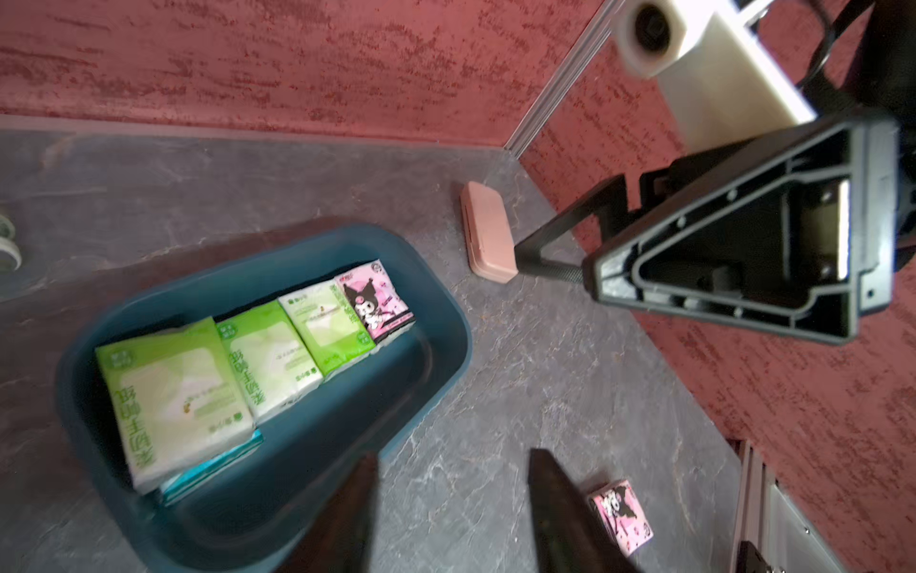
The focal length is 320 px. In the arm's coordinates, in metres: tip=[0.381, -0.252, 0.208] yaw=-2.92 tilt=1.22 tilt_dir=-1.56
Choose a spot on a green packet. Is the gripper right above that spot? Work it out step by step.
Green packet: pixel (182, 414)
Spot straight below the gripper: (317, 528)
Offset right in the image ≈ -0.093 m
Offset up in the image ≈ 0.038 m
Image right, in the arm's axes = (cos(yaw), sin(yaw)) = (cos(-2.92), sin(-2.92)) = (-0.976, -0.220)
Image up, in the arm's axes = (-sin(yaw), cos(yaw)) = (0.220, -0.976)
Move = offset right · image right + offset up · image up = -0.093 · (-0.976, -0.220) + 0.038 · (0.220, -0.976) = (0.099, -0.017) m
Target = tip + move = (0.381, -0.252) + (0.099, -0.017) = (0.480, -0.269) m
Distance to move = √(0.099² + (-0.017)²) = 0.100 m
Lined up (within 0.02 m)? 0.100 ≥ 0.02, so no
